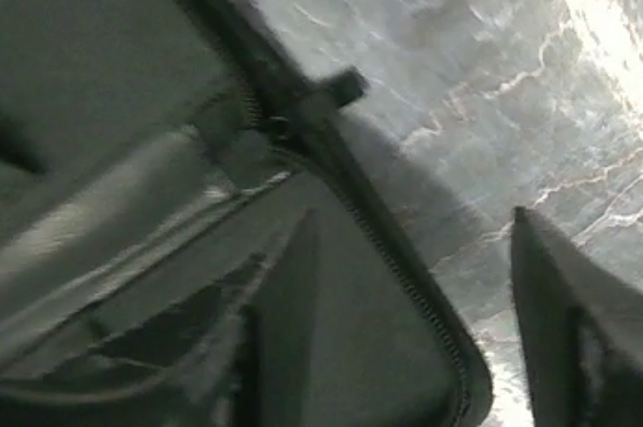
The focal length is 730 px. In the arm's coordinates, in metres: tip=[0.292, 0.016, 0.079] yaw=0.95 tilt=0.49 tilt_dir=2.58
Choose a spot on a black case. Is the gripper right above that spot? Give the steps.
Black case: at (88, 116)
Going straight down, the gripper lands at: (424, 110)
Error right in the picture ≈ -0.094 m
Error up in the picture ≈ 0.002 m
Picture right, in the arm's axes = (cos(yaw), sin(yaw)) = (cos(0.95), sin(0.95)) = (0.582, 0.813)
Picture up, in the arm's axes = (-sin(yaw), cos(yaw)) = (-0.813, 0.582)
Move = error right × picture right + error up × picture up = -0.094 × (0.582, 0.813) + 0.002 × (-0.813, 0.582) = (-0.056, -0.075) m
Goal = tip + move = (0.292, 0.016) + (-0.056, -0.075) = (0.236, -0.059) m
Distance to move = √((-0.056)² + (-0.075)²) = 0.094 m
Lined up (within 0.02 m)? 0.094 ≥ 0.02, so no
